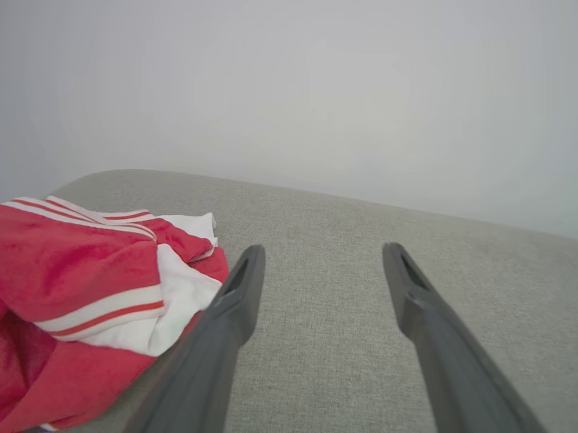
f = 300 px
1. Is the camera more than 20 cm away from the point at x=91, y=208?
Yes.
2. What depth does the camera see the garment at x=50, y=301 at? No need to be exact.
Around 16 cm.
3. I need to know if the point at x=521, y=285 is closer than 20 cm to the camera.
No.
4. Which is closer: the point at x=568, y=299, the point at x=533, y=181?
Closer: the point at x=568, y=299
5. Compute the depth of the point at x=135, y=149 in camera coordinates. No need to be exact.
Close to 59 cm.
